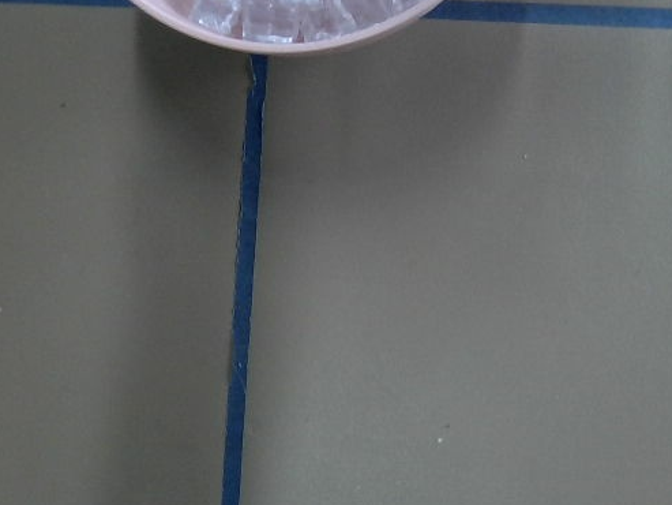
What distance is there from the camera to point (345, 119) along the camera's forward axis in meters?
0.34

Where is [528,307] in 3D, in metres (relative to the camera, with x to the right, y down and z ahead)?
(0.102, 0.029, 0.336)

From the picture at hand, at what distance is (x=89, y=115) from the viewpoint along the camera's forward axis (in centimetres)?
35.3

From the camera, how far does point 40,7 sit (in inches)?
13.86

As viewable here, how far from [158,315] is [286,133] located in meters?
0.12

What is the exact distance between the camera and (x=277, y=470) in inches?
14.02

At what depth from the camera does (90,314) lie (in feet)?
1.19

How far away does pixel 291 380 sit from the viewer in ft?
1.15

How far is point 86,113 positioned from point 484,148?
0.727 feet

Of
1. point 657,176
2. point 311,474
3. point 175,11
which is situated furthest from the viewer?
point 311,474

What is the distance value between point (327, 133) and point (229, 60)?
0.07 metres

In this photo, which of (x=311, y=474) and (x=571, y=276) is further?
(x=311, y=474)

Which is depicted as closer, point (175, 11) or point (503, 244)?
point (175, 11)

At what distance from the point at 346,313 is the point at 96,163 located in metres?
0.16

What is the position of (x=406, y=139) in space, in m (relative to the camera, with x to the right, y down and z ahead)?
(0.038, -0.060, 0.336)

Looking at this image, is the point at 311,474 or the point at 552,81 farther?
the point at 311,474

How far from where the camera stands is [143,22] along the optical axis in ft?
1.14

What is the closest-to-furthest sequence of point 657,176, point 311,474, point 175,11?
point 175,11
point 657,176
point 311,474

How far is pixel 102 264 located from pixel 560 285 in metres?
0.25

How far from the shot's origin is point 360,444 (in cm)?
35.0

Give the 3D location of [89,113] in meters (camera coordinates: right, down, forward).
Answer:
(-0.139, -0.078, 0.353)

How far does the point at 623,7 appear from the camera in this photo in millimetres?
320

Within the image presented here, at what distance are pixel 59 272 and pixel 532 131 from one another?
273mm
